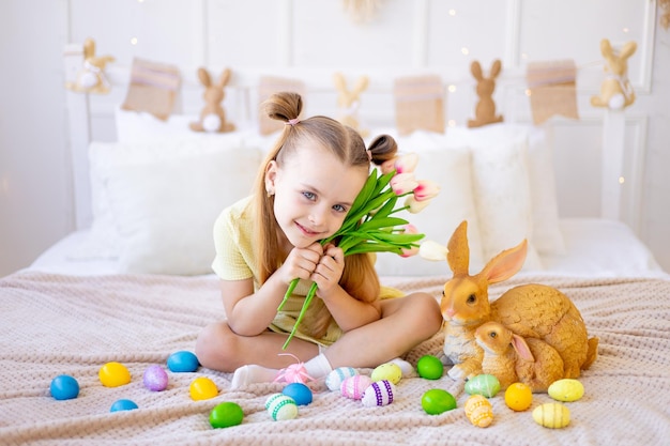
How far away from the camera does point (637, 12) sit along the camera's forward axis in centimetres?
286

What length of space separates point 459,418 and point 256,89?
5.63 ft

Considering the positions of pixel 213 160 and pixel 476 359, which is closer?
pixel 476 359

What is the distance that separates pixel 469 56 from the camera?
2881 mm

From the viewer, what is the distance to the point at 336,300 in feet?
4.43

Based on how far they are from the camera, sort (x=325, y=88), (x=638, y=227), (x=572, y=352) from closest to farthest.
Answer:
(x=572, y=352), (x=325, y=88), (x=638, y=227)

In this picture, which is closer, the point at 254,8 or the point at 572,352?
the point at 572,352

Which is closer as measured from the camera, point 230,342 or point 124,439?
point 124,439

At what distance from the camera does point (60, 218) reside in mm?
3041

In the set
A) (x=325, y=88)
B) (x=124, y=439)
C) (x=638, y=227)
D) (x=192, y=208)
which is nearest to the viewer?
(x=124, y=439)

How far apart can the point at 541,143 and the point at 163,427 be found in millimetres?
1673

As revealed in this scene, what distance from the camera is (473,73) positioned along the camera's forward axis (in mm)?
2426

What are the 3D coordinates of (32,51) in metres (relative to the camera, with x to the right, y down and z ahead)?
(-1.19, -0.67, 2.91)

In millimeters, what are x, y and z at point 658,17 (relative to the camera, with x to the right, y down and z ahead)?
(1255, -797, 2859)

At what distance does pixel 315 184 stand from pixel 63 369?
0.57m

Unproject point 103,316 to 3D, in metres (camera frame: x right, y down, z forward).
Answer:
(-0.52, 0.21, 1.67)

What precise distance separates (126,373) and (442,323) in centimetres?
60

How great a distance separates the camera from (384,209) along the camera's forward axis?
4.20ft

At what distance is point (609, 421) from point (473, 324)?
0.90ft

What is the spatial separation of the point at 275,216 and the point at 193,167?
2.77 feet

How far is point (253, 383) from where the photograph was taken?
130cm

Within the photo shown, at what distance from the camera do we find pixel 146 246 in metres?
2.04

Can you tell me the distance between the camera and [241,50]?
9.60 feet
